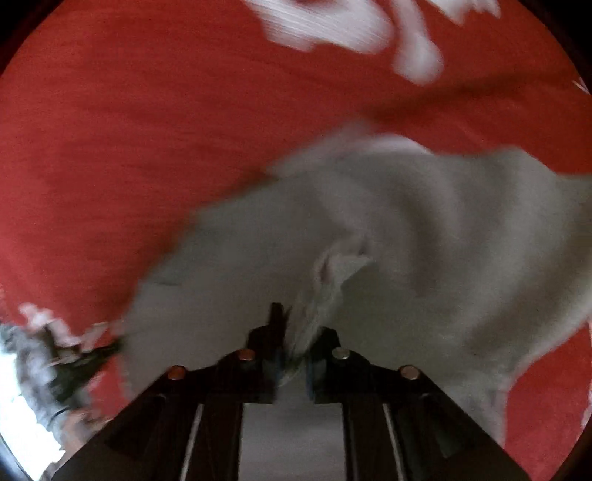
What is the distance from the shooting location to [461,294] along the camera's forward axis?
0.377ft

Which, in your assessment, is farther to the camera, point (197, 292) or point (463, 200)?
point (197, 292)

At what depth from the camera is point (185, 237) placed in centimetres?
24.1

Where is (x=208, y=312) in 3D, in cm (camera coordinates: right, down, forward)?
(-8.2, 5.9, 20.6)

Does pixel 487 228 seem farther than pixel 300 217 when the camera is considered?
No

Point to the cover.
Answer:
[129, 147]

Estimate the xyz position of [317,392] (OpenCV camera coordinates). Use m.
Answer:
(0.009, 0.049, 0.068)

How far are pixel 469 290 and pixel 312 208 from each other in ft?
0.43

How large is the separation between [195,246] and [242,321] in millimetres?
102

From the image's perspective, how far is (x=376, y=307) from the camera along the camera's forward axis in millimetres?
138

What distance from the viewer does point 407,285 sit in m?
0.13

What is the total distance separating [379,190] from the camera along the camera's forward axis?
154 mm

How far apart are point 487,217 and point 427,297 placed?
73 mm

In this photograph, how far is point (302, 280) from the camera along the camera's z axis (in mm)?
166

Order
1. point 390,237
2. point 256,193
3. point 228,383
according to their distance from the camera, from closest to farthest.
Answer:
point 228,383
point 390,237
point 256,193

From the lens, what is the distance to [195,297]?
0.22 metres

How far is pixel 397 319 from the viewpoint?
128 mm

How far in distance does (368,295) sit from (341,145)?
120mm
